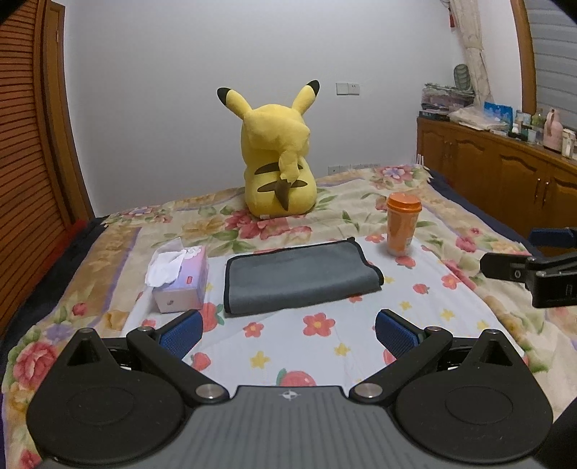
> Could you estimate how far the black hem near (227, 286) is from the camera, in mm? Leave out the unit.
517
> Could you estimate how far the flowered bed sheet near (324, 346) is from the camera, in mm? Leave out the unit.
397
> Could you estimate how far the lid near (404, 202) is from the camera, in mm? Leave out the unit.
531
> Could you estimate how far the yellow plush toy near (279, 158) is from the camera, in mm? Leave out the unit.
759
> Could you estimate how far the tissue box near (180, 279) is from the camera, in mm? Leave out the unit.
472
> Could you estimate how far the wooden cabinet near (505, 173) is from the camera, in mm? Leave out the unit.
1090
